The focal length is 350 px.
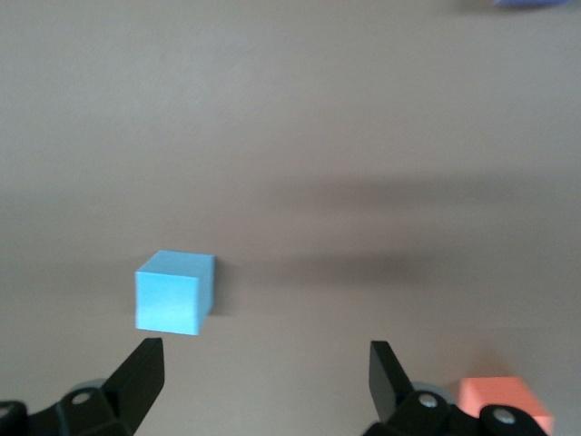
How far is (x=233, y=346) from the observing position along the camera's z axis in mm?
409

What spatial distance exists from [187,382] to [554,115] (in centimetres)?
49.0

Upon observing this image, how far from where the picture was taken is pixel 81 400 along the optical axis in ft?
0.339

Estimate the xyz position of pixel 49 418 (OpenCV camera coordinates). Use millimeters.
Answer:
(-71, 58, 102)

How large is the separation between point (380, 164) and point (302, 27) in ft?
0.487

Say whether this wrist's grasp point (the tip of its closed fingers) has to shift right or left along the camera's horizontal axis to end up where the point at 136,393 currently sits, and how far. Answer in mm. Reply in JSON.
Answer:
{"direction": "left", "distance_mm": 45}

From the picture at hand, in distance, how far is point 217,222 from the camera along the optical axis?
0.372 meters

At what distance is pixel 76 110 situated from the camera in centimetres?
34.7

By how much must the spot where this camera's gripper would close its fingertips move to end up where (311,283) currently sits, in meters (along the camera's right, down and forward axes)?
(0.032, 0.011, 0.222)

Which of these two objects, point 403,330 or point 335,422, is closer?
point 403,330

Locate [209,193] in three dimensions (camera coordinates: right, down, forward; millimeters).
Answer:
(-87, -26, 364)

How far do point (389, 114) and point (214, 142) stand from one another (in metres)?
0.174

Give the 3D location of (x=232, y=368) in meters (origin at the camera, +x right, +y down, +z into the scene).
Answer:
(-0.071, 0.177, 0.417)

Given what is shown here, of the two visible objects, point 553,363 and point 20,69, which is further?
point 553,363

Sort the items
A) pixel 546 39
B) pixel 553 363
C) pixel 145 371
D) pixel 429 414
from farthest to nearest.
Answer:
pixel 553 363 → pixel 546 39 → pixel 145 371 → pixel 429 414

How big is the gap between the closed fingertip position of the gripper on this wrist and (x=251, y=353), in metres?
0.268

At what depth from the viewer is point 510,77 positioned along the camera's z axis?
0.327 meters

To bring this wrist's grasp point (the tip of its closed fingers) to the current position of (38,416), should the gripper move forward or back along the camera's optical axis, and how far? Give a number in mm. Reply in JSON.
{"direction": "back", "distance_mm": 59}

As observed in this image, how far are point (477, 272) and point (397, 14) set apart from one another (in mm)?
271

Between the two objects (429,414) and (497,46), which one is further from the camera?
(497,46)

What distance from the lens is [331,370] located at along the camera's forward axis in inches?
16.25

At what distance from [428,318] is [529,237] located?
0.136 meters

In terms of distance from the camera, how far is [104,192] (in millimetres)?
367

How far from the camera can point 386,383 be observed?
0.120 meters

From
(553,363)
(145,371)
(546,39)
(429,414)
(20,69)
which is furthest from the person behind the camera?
(553,363)

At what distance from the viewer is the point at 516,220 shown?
14.17 inches

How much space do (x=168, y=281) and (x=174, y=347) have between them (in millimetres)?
129
